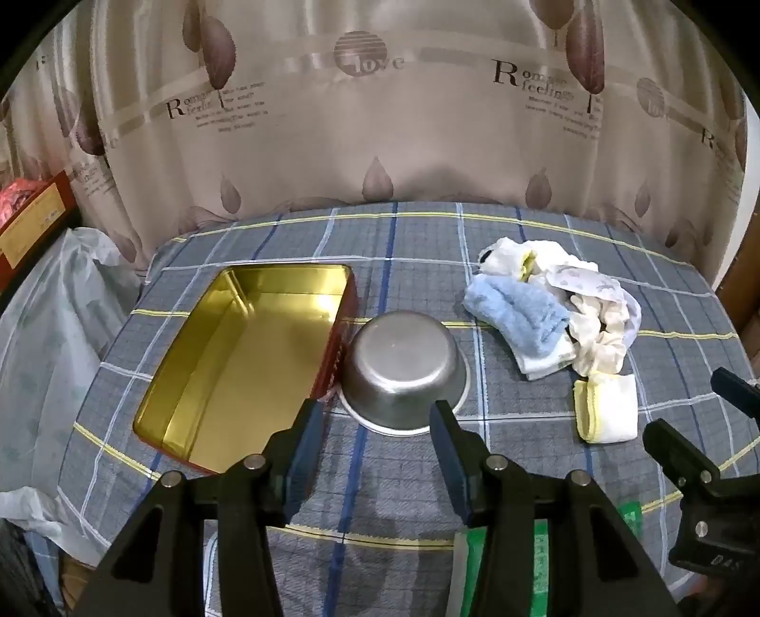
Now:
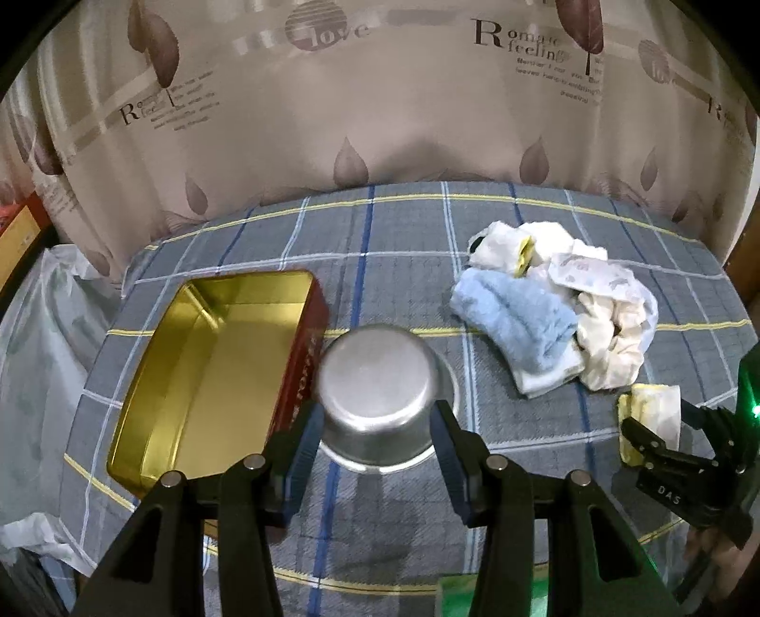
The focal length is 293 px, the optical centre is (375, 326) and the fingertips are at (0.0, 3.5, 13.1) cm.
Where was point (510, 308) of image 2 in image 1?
[514, 304]
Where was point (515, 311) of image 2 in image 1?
[518, 306]
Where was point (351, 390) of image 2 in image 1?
[384, 359]
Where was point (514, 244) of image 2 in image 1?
[518, 255]
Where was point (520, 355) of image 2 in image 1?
[521, 342]
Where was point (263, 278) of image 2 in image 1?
[302, 270]
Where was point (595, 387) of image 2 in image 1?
[585, 373]
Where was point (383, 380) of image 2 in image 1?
[411, 353]
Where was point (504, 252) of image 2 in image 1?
[509, 262]
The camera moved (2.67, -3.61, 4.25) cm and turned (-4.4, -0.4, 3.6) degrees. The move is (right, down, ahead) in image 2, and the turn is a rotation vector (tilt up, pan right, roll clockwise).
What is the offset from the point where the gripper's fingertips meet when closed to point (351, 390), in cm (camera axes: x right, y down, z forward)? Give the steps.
Match in image 1: (384, 359)
Lens distortion: small
Corrected for the turn = (384, 359) rotated by (4.4, 0.4, -3.6) degrees = (387, 336)
Disparity in y = 336 - 390 = -54 px
Pixels from centre = 336 - 326 = 10 px
Depth = (focal length · move down - pixels from centre · move ahead) / disparity = (293 · (-3.61) - 10 · 4.25) / (-54) = (-1057.73 - 42.5) / (-54) = -1100.23 / (-54) = 20.4 cm
Right of the camera = (x - centre x) · depth / focal length = (351 - 375) · 20.4 / 293 = -1.7 cm
Down from the camera = (y - centre y) · depth / focal length = (390 - 326) · 20.4 / 293 = 4.5 cm
From the fingertips = (right, down, depth) - fingertips = (-1.7, 4.5, 20.4) - (0.0, 3.5, 13.1) = (-1.7, 1.0, 7.3) cm
If I closed now, would that point be between the fingertips? no
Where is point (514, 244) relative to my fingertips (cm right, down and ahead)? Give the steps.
Match in image 1: (518, 255)
Lens distortion: noticeable, but triangulation still works here
Corrected for the turn = (518, 255) rotated by (4.4, 0.4, -3.6) degrees = (518, 221)
Disparity in y = 221 - 244 = -23 px
Pixels from centre = 221 - 326 = -105 px
Depth = (focal length · move down - pixels from centre · move ahead) / disparity = (293 · (-3.61) - (-105) · 4.25) / (-23) = (-1057.73 - (-446.25)) / (-23) = -611.48 / (-23) = 26.6 cm
Right of the camera ≈ 14.1 cm
Down from the camera ≈ -8.5 cm
From the fingertips = (right, down, depth) - fingertips = (14.1, -8.5, 26.6) - (0.0, 3.5, 13.1) = (14.1, -12.0, 13.5) cm
If I closed now, would that point be between the fingertips? no
